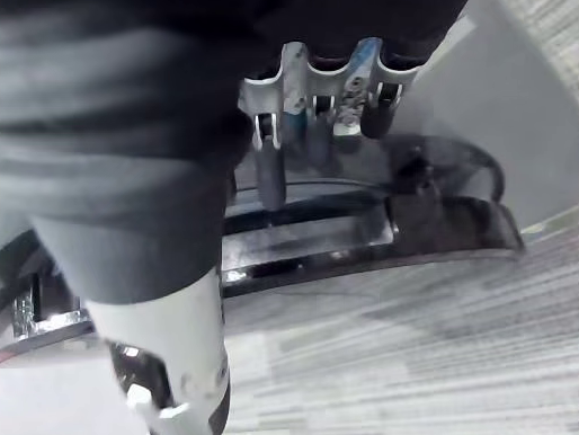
- lens-to-spot at (508, 405) distance: 56.0 cm.
- viewer distance to the spot at (385, 344): 74.7 cm.
- range to the spot at (482, 135): 21.7 cm.
- far object the spot at (527, 256) vs the spot at (315, 144): The spot at (527, 256).
- nearest to cam (the spot at (269, 407)|the spot at (328, 126)): The spot at (328, 126).
- the spot at (328, 126) / the spot at (508, 405) distance: 64.4 cm.
